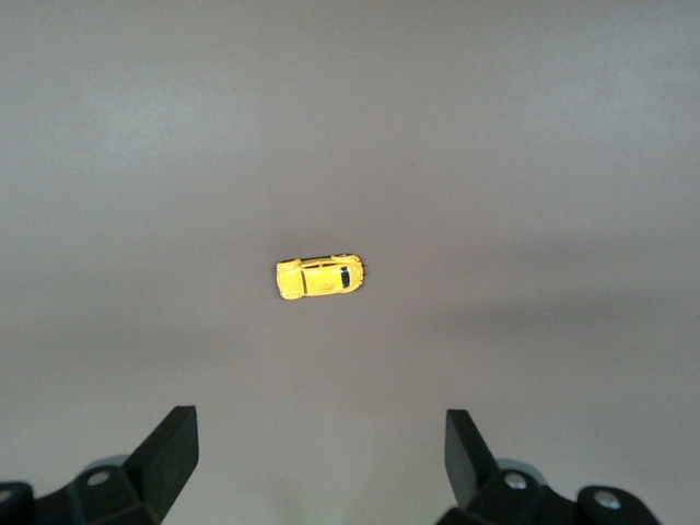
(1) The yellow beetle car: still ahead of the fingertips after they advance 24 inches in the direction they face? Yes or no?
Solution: no
